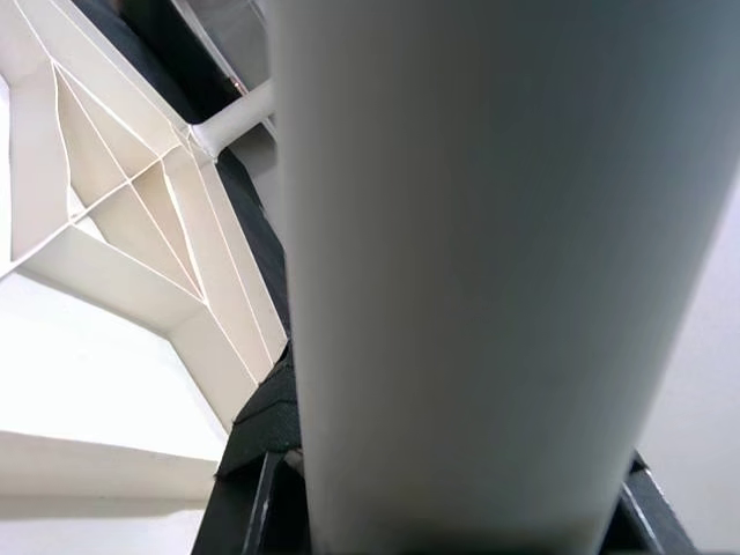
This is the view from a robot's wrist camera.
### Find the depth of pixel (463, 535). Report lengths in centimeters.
Depth: 6.1 cm.

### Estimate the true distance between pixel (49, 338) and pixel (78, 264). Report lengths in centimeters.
My estimate is 4.5 cm.

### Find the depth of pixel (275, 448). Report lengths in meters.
About 0.068 m.

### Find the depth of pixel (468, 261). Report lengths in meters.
I'd estimate 0.046 m.

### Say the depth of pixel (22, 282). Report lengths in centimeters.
Pixel (22, 282) sits about 21.1 cm away.

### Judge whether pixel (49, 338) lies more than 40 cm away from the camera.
No

